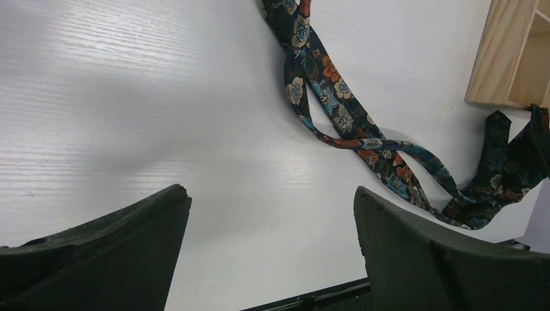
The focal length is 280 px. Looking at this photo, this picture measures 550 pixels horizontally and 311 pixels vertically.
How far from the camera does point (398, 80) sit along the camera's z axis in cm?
32.1

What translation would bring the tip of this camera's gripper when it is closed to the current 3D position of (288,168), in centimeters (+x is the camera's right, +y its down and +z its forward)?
(1.5, -0.7, 12.6)

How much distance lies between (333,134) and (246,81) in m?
0.110

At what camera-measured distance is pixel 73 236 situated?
81mm

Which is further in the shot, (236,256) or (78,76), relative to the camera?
(236,256)

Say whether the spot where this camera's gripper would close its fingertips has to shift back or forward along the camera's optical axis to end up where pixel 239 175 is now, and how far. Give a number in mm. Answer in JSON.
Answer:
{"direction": "forward", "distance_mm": 102}

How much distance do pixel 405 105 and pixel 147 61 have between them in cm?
28.3

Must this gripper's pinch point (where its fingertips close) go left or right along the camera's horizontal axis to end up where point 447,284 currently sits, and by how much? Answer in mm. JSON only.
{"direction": "right", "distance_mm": 43}

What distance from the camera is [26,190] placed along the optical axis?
178mm

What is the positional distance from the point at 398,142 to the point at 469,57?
19.7cm

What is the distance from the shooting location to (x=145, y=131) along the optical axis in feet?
0.671

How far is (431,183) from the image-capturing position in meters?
0.408

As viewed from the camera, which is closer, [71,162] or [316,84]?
[71,162]

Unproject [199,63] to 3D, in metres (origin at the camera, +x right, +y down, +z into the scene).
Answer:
(-0.060, -0.072, 0.211)

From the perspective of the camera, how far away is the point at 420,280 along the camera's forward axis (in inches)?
2.98

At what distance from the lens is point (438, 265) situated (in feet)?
0.221

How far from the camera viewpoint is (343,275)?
360 millimetres

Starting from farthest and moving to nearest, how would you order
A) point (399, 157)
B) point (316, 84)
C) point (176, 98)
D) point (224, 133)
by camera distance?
point (399, 157)
point (316, 84)
point (224, 133)
point (176, 98)

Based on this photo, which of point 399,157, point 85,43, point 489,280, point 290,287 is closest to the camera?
point 489,280

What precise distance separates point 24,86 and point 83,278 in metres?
0.158

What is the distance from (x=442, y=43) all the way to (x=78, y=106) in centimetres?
38.6

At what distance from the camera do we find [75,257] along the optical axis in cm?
6.8

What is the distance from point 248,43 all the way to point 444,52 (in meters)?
0.267

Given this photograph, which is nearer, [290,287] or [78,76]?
[78,76]

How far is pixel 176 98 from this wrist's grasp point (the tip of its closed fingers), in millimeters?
112

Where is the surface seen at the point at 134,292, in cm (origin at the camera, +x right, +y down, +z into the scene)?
(-4.9, 4.5, 9.4)

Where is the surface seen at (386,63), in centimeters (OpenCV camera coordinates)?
(11.7, -10.4, 30.5)
